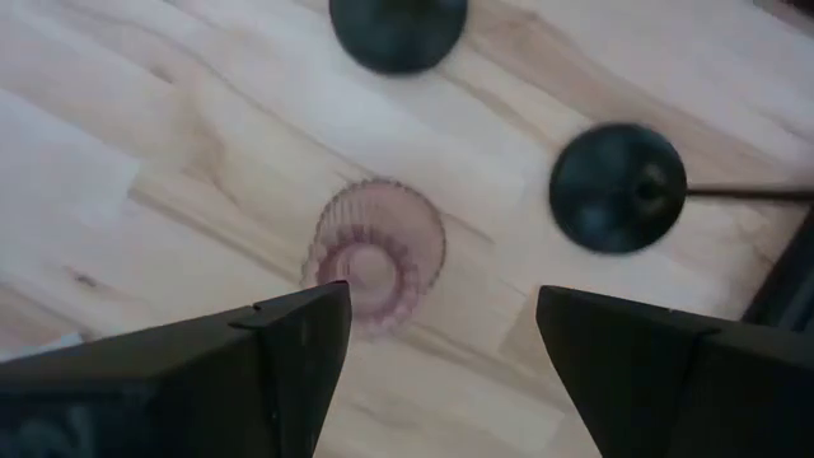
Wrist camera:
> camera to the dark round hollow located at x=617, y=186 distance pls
~20.2 centimeters
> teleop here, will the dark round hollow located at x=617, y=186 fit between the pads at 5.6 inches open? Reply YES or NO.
YES
